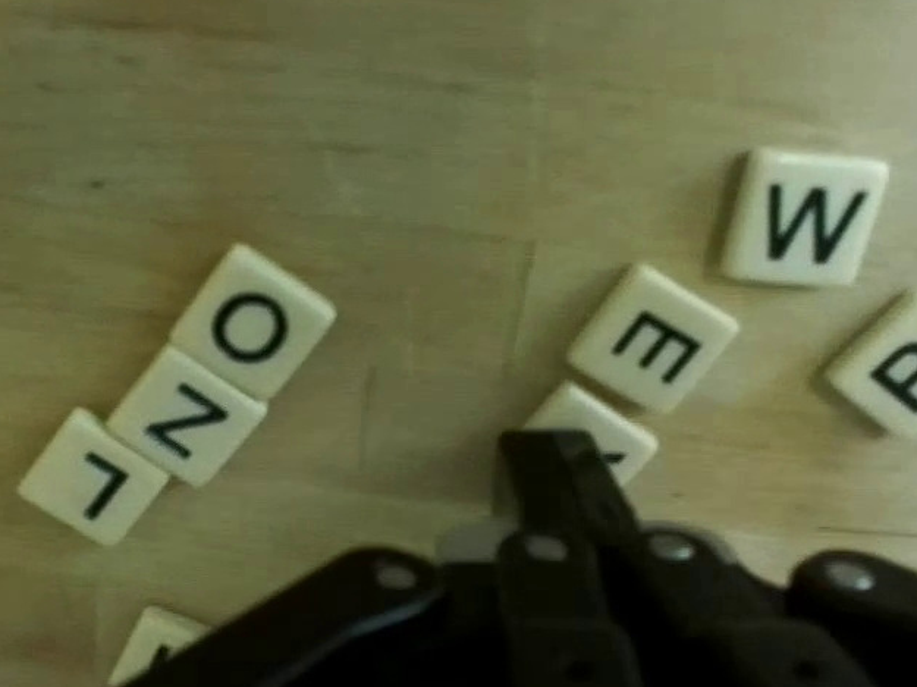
Operator: The tile near (256, 322): how wide? Round it.
Robot: Around 2cm.
